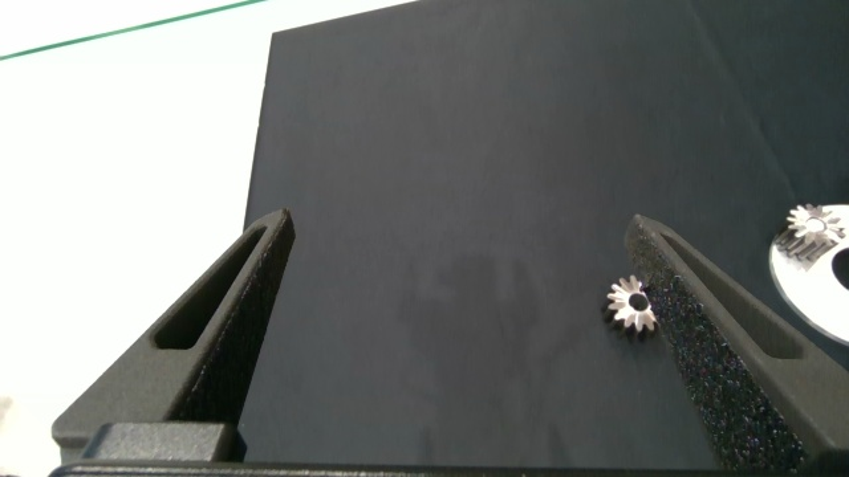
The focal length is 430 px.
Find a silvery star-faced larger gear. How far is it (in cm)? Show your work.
Location: (632, 306)
Edges: (619, 283), (639, 331)
Size in pixels = sqrt((639 - 619)**2 + (331 - 283)**2) = 52 px
True size ~ 4.4 cm
Distance = focal length * true size / size in pixels = 430 * 4.4 / 52 = 36.4 cm
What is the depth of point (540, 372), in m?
0.38
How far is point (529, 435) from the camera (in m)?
0.36
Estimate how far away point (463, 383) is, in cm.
39.1
